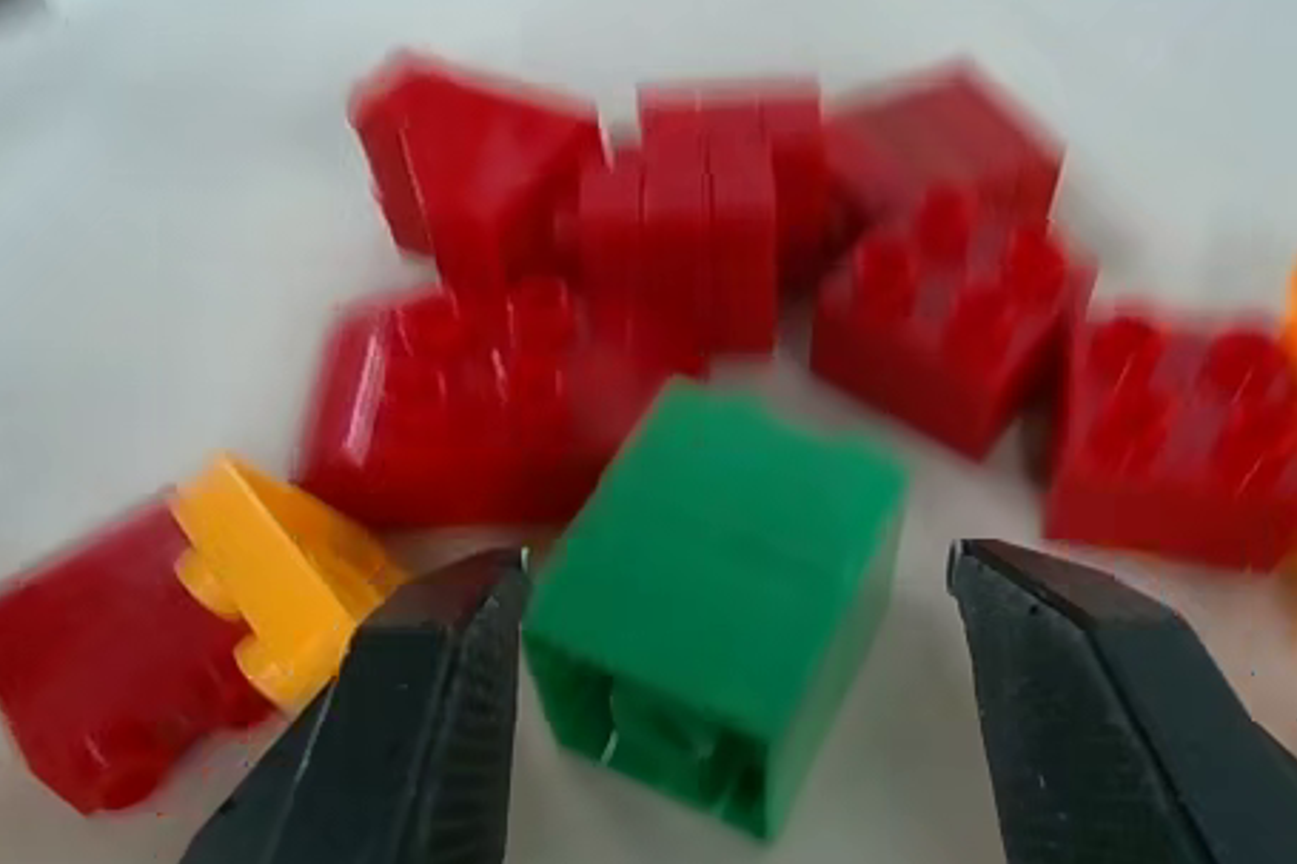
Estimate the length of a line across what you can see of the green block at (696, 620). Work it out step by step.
True span ≈ 4.4 cm
Edges: (622, 773), (794, 422)
Span in pixels = √((794 − 622)² + (773 − 422)²) = 391 px
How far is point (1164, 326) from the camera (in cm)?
14.7
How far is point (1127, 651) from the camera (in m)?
0.073
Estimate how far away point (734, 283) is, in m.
0.158
